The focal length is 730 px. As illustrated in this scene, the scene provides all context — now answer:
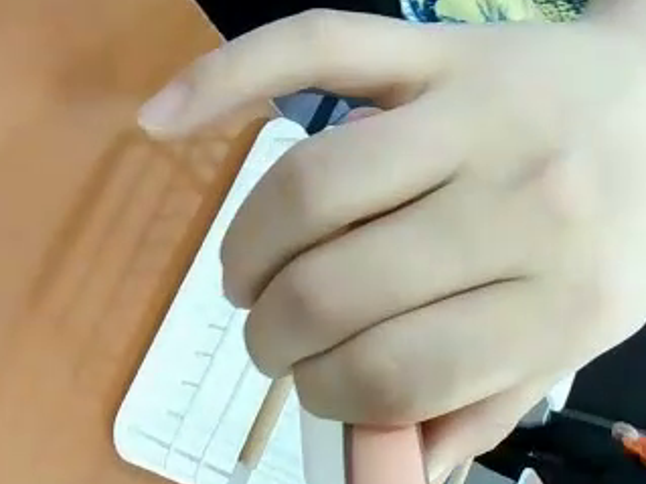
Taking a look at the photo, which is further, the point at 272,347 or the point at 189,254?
the point at 189,254

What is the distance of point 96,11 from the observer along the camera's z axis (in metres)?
0.455

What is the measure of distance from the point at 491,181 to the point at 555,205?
1.6cm

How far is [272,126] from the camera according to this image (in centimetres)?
61.3

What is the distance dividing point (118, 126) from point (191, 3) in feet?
0.368

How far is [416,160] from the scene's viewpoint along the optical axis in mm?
169

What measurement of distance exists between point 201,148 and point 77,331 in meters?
0.170

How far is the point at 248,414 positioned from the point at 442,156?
0.357 meters

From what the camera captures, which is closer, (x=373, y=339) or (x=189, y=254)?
(x=373, y=339)

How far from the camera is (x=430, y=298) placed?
16.9 cm

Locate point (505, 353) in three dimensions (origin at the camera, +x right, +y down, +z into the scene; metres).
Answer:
(0.043, 0.025, 0.166)

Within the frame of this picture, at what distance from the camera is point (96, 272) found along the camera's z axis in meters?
0.496

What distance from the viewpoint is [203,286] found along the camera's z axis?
0.574m

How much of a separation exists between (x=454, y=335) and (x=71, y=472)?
0.421m

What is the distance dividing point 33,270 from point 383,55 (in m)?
0.340

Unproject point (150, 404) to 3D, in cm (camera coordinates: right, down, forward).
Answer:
(-13.1, 12.1, 53.5)

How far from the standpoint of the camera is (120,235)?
509mm

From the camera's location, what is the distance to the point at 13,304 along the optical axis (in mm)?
439

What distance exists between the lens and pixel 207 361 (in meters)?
0.527

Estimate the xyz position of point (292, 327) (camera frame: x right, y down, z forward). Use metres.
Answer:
(-0.007, 0.020, 0.173)
